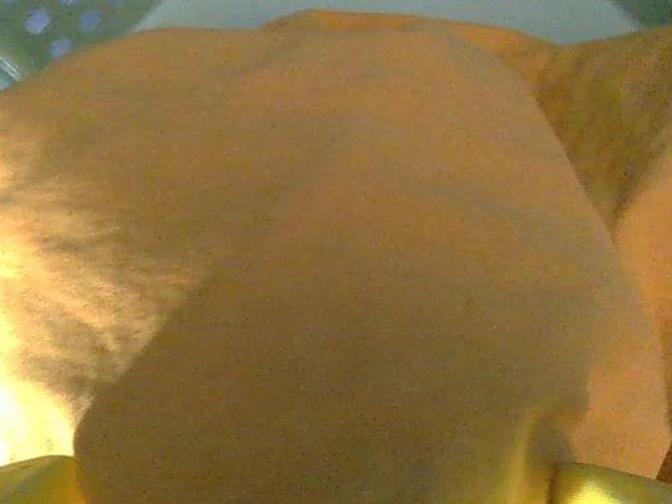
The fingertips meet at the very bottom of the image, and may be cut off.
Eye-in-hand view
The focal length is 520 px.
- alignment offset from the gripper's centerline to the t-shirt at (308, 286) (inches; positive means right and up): 0.0, 1.3
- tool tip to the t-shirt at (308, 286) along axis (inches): 0.5
